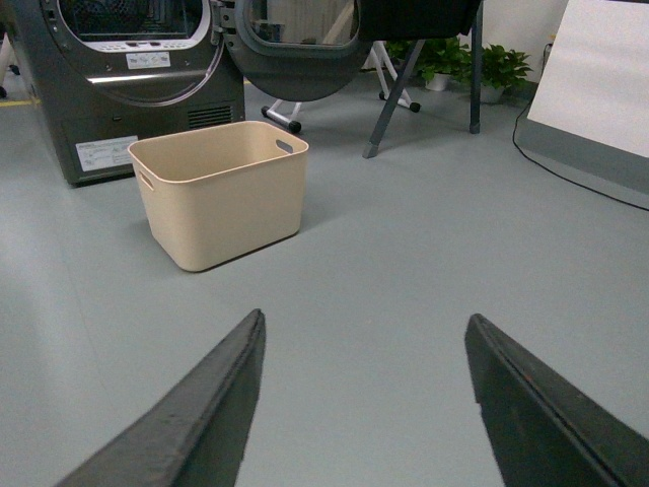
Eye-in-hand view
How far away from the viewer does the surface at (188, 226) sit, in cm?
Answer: 89
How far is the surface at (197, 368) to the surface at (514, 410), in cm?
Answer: 6
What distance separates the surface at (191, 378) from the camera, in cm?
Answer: 7
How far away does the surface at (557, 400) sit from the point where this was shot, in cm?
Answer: 7
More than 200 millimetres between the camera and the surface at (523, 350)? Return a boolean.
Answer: false
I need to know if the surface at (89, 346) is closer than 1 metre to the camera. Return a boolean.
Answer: true
